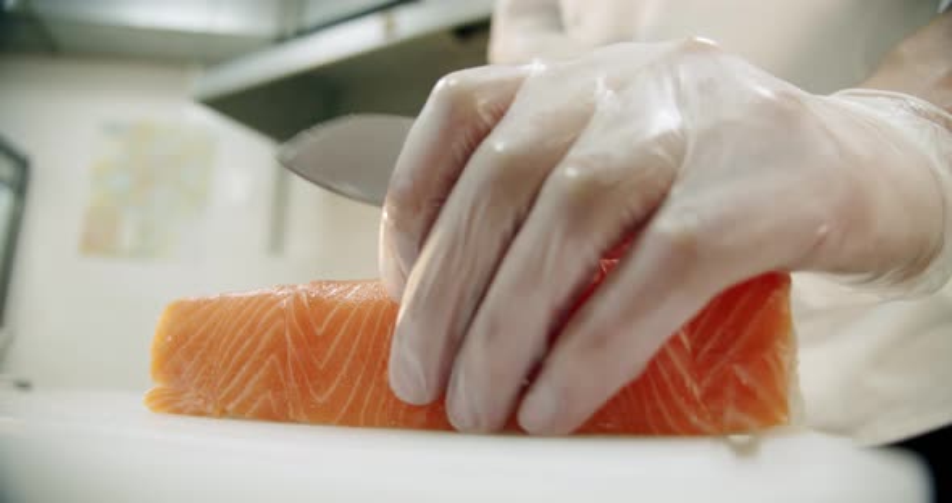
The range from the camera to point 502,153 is 16.8cm.
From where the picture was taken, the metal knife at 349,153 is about 21.0cm away.
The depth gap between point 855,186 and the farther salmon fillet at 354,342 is 4.5cm.
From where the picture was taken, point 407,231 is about 19.3cm away.
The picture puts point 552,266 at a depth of 16.5cm.
